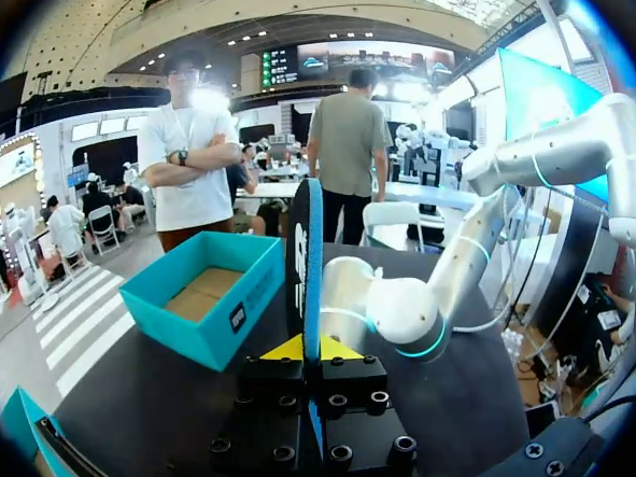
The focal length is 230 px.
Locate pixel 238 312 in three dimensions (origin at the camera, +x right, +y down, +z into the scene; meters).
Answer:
(-0.166, 0.154, 0.436)

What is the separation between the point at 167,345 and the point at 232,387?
204 mm

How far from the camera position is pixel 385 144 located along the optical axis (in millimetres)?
1250

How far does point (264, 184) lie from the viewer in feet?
7.71

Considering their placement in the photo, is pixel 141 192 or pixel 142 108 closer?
pixel 141 192

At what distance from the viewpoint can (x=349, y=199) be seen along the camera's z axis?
149.1 cm

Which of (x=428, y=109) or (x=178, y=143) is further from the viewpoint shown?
(x=428, y=109)

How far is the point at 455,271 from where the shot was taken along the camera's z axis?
35.0 centimetres

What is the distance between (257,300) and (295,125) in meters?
6.78

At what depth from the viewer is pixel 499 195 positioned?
0.37 m

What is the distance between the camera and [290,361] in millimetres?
84

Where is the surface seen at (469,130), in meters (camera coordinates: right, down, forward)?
(3.617, -2.602, 4.101)

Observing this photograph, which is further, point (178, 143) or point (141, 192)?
point (141, 192)

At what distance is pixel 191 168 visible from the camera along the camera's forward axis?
32.19 inches

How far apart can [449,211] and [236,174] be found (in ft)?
11.96

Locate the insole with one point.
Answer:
(305,264)

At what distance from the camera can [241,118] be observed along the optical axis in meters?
6.37

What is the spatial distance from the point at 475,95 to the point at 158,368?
557.1 centimetres
